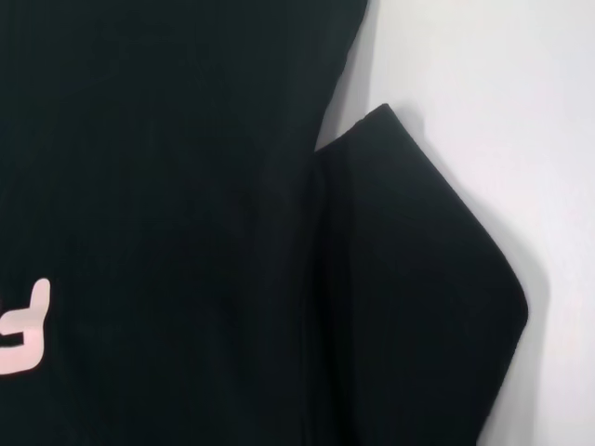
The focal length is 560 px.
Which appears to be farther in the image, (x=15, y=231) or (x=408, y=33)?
(x=15, y=231)

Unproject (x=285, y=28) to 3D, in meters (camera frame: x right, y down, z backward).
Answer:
(-0.008, -0.098, -0.281)

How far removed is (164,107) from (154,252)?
0.267ft

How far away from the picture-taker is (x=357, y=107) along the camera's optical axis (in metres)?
0.249

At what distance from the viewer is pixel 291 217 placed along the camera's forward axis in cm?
23.7

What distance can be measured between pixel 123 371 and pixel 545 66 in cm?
21.8

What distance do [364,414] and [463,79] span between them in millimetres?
138

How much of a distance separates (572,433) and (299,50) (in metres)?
0.196

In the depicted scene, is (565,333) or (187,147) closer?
(565,333)

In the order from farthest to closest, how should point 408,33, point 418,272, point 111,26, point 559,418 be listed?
point 111,26, point 408,33, point 418,272, point 559,418

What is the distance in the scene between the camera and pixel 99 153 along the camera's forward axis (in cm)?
30.9

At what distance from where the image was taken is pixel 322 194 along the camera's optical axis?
0.236 metres

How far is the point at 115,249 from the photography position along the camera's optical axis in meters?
0.281

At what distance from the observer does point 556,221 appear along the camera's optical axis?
198mm

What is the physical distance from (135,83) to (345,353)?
19.7cm

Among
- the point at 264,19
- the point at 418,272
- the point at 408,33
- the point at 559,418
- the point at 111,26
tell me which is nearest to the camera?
the point at 559,418

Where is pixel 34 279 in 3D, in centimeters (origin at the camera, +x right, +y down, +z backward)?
(-14.0, 2.8, -29.8)

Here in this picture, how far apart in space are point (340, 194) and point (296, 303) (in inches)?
1.92

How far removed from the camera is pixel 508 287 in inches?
7.72

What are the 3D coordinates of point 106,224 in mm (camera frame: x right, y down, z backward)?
(-100, 0, -289)

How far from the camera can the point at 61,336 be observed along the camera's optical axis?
0.906 ft

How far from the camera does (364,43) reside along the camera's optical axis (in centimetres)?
25.8

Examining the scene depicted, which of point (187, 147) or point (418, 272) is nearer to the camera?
point (418, 272)
